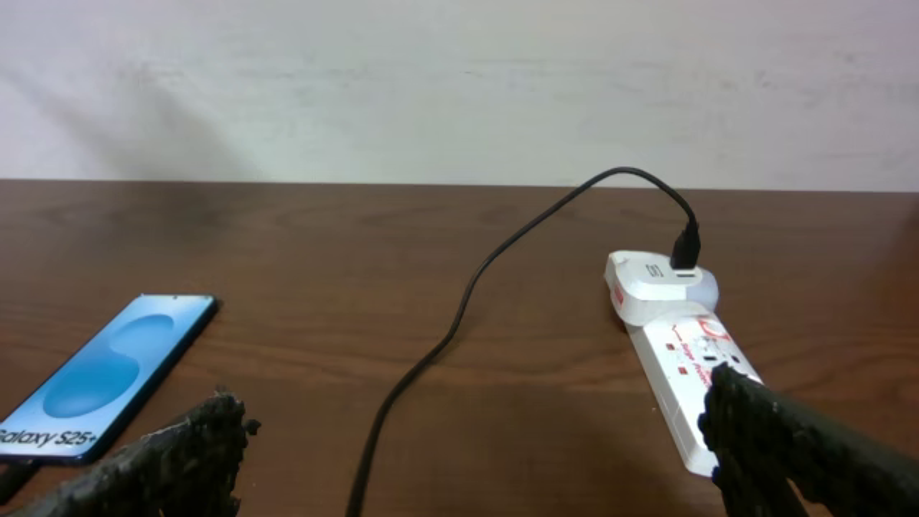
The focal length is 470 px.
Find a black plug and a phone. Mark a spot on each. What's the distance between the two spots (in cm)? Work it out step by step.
Black plug: pixel (684, 257), depth ~ 33.1 cm
Phone: pixel (62, 428), depth ~ 27.9 cm
Offset in the image plane ~ 41.3 cm
Depth offset = 33.1 - 27.9 = 5.2 cm
Straight-line distance = sqrt(offset in the image plane**2 + depth offset**2) = sqrt(41.3**2 + 5.2**2) = 41.6 cm
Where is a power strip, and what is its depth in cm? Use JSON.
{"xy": [665, 299], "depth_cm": 32.1}
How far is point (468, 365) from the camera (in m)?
0.335
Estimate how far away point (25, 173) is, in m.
0.651
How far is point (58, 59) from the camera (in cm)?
56.7
